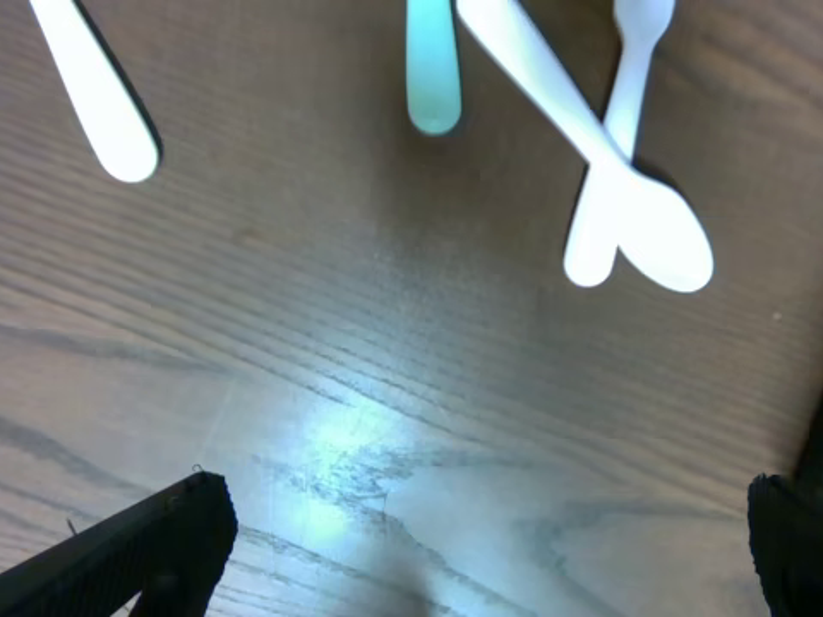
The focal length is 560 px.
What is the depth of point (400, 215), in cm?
24.0
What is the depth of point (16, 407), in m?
0.237
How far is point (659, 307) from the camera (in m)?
0.255
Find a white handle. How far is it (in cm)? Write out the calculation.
Pixel: (95, 96)
Endpoints: (70, 98), (116, 75)
Span in the image = sqrt((116 - 70)^2 + (98 - 75)^2) = 51 px
Physical span: about 2.1 cm
Depth = focal length * physical span / span in the image = 560 * 2.1 / 51 = 23.1 cm
